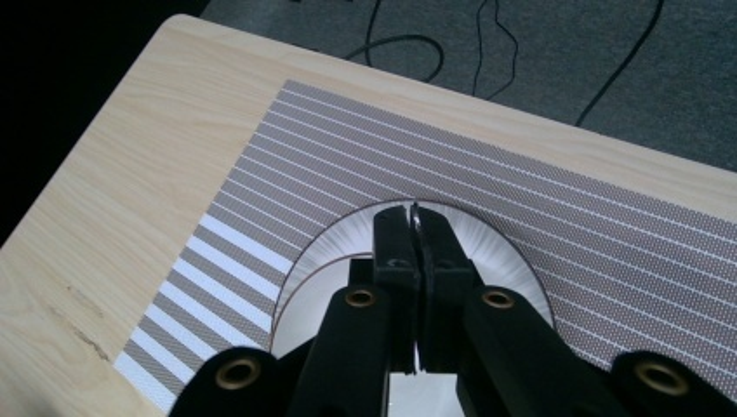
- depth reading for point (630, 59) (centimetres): 105
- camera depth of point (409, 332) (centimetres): 8
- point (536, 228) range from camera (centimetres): 27
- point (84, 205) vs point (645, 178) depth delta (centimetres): 13
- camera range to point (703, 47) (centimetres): 101
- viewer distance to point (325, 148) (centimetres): 34
